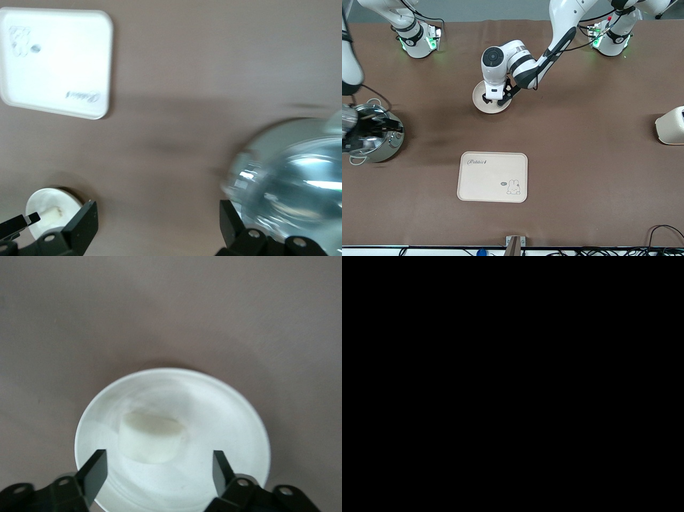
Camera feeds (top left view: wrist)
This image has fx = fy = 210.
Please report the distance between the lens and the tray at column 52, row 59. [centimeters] Depth: 46.2cm.
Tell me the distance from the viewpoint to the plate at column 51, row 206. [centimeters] That's 54.6cm.
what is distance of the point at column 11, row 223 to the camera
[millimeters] About 425mm from the camera.
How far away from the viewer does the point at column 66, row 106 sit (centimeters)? I'd estimate 47.7cm.
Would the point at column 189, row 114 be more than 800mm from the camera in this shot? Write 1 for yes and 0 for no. 0
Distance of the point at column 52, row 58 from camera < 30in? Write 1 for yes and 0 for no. 1
